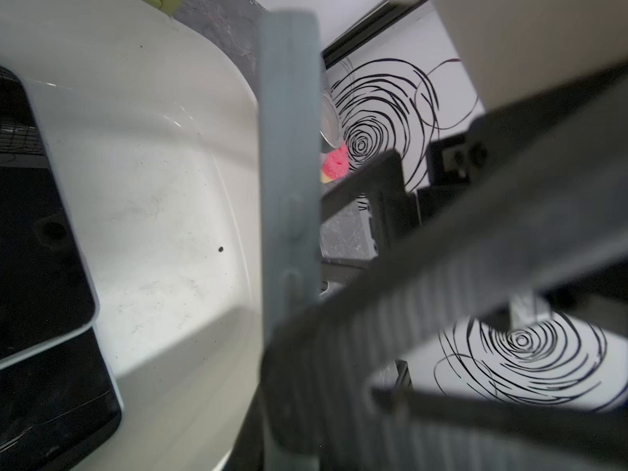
From the viewpoint of this photo, the surface at 223,20 is 0.345 m away.
From the viewpoint of this photo, the surface at 34,270 is 0.126 m away.
From the viewpoint of this photo, the surface at 119,34 is 0.160 m away.
From the viewpoint of this photo, the surface at 16,367 is 0.117 m away.
From the viewpoint of this photo, the surface at 8,17 is 0.127 m away.
